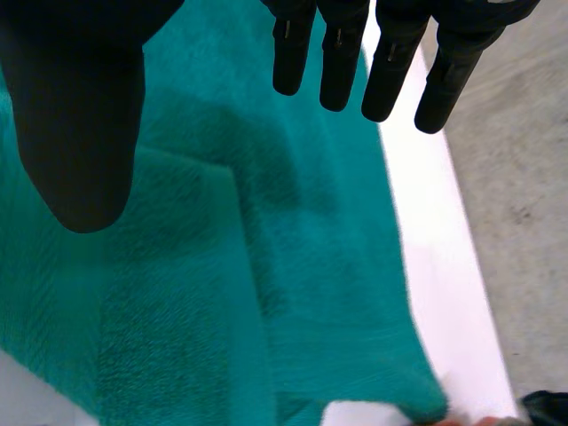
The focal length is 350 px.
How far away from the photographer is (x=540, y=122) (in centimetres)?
48.2

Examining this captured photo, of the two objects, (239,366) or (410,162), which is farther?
(410,162)

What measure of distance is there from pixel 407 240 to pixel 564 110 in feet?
1.037

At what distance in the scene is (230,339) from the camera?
7.10 inches

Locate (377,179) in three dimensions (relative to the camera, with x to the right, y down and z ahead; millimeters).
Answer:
(90, -28, 326)

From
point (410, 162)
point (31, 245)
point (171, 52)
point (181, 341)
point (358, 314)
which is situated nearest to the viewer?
point (31, 245)

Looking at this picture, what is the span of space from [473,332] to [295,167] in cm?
34.7

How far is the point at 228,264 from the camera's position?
0.184 meters

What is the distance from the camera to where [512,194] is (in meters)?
0.501

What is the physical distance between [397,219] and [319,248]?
141 mm

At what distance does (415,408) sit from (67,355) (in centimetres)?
26.7

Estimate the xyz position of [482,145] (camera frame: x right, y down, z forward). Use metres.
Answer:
(0.309, -0.100, 0.533)

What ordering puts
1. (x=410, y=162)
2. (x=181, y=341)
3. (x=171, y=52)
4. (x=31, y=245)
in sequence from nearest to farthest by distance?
(x=31, y=245) → (x=181, y=341) → (x=171, y=52) → (x=410, y=162)

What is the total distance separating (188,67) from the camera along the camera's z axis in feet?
0.686

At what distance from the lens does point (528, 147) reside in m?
0.491

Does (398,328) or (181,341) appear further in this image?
(398,328)

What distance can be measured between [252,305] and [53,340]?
0.311 ft

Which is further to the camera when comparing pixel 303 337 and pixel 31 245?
pixel 303 337

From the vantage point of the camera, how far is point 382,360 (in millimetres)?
249

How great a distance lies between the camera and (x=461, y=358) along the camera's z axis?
38.6cm

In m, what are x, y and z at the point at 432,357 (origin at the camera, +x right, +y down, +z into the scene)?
(0.146, 0.142, 0.335)

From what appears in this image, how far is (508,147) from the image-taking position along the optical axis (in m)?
0.508

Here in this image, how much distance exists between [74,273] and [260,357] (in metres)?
0.099
